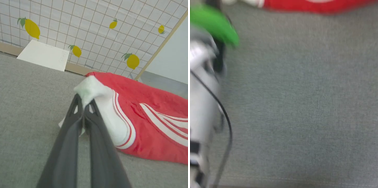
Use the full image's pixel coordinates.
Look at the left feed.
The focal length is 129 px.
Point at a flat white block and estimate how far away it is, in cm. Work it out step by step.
Location: (44, 56)
Edge pixels: (24, 48), (67, 61)
Apparent size = sqrt((67 - 24)^2 + (61 - 48)^2) = 45 px
True size ≈ 22.1 cm
Distance = focal length * true size / apparent size = 129 * 22.1 / 45 = 63.4 cm
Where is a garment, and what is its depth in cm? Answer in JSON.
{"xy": [174, 124], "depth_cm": 20.5}
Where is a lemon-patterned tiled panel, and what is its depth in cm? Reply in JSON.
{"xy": [81, 21], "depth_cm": 62.7}
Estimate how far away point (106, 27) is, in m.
0.64
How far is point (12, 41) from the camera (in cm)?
72.1
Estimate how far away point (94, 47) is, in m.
0.72
